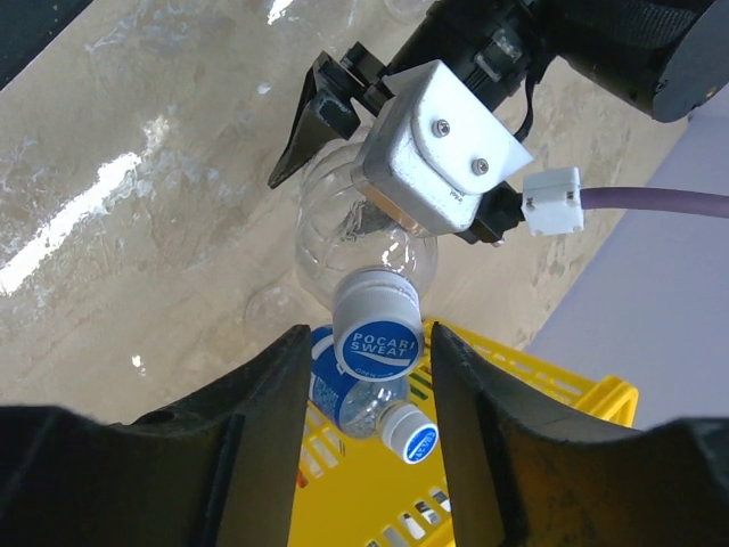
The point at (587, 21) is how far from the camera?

17.0cm

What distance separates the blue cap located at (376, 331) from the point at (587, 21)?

14.4cm

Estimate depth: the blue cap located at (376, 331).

14.2cm

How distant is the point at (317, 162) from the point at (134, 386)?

26.9cm

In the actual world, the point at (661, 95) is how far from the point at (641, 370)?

61.2cm

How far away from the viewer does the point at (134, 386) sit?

37.4cm

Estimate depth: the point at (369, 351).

14.5cm

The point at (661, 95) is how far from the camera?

16.0cm

